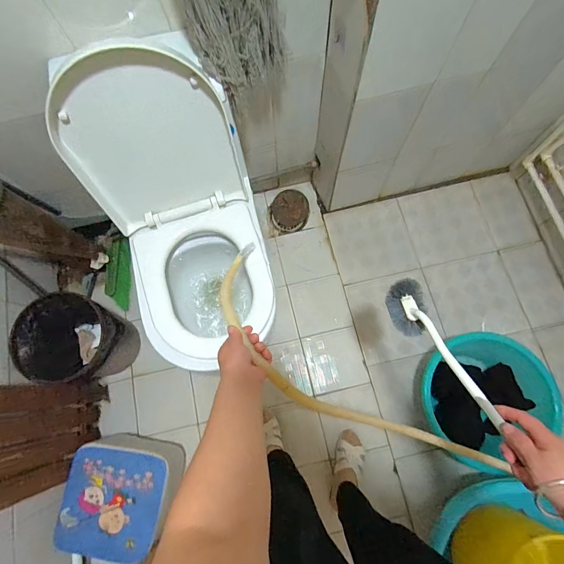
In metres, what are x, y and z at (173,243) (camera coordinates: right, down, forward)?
(-0.287, -0.102, 0.907)

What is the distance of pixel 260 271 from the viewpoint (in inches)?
35.34

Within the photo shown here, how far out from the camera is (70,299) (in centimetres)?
110.8

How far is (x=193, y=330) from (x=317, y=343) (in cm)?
45.9

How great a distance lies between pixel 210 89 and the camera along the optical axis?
66.7cm

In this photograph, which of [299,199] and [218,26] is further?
[299,199]

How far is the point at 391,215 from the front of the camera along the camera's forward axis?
4.558ft

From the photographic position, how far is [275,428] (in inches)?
43.82

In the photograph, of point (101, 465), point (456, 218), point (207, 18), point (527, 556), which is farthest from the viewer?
point (456, 218)

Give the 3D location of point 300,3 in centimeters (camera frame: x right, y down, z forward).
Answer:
(4.1, -60.2, 74.0)

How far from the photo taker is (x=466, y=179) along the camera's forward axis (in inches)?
59.57

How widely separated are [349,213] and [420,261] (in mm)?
336

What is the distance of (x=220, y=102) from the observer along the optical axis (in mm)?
690

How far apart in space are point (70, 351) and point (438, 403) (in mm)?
1222

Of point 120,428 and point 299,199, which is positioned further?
point 299,199

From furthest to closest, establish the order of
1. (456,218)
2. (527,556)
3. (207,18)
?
(456,218), (527,556), (207,18)

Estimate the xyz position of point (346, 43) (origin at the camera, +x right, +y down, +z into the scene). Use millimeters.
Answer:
(140, -515, 740)

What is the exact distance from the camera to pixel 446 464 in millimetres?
1101

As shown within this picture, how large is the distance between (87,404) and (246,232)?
2.574ft

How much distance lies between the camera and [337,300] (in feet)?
4.221

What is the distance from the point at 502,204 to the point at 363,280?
68.9cm

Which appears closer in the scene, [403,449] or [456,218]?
[403,449]

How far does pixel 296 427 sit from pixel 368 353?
359 millimetres
